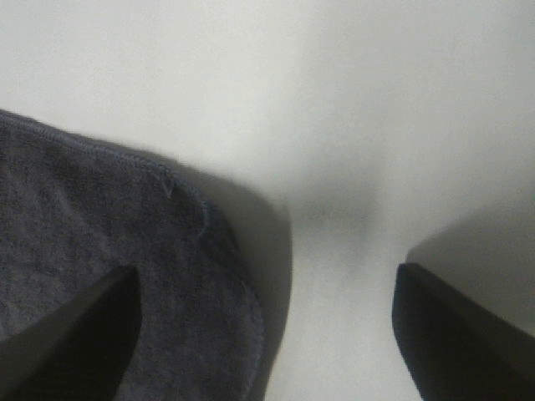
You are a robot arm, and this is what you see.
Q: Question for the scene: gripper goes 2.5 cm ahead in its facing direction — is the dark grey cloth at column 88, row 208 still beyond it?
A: Yes
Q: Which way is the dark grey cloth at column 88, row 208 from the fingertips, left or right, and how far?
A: 75 mm to the left
